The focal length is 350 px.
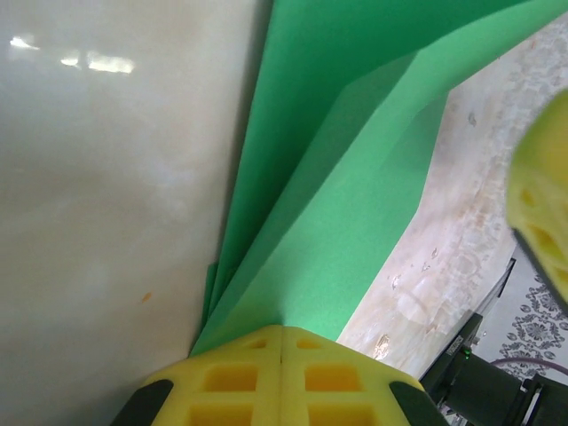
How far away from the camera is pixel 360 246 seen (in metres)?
0.11

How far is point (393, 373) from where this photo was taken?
6.7 cm

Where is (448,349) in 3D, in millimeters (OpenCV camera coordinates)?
(173, 135, 352)

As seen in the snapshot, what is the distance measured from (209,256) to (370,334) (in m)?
0.11

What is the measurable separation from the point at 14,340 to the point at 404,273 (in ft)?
0.48

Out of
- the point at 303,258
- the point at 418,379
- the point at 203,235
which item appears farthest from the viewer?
the point at 418,379

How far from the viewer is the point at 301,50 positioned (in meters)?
0.06

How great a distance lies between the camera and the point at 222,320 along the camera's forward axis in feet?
0.24

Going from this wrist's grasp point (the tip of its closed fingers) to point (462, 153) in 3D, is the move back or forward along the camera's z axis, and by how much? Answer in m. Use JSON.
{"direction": "forward", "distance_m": 0.066}

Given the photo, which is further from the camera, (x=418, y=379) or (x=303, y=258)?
(x=418, y=379)

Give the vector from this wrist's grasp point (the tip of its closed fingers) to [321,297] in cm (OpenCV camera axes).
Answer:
(1.2, -1.0, 1.0)

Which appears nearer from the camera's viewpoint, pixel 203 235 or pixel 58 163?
pixel 58 163

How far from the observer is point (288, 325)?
0.10m

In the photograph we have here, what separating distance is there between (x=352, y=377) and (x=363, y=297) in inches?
2.57

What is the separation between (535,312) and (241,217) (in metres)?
0.70

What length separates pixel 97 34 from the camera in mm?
40

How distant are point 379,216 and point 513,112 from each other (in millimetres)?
152

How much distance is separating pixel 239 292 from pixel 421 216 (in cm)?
10.3

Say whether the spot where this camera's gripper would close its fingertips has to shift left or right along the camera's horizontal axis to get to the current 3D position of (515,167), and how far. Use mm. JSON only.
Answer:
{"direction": "right", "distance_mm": 43}

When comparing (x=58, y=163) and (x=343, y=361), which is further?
(x=343, y=361)

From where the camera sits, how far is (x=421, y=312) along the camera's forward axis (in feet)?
0.70

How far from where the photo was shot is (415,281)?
0.18 m

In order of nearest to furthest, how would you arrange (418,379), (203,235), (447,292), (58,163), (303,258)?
1. (58,163)
2. (203,235)
3. (303,258)
4. (447,292)
5. (418,379)

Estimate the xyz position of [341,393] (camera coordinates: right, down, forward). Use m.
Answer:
(0.011, 0.031, 0.060)

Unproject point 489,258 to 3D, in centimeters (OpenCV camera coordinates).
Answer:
(21.5, 4.3, 35.2)

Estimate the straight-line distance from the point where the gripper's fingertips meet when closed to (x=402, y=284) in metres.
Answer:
0.09

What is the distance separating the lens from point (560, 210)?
0.06 metres
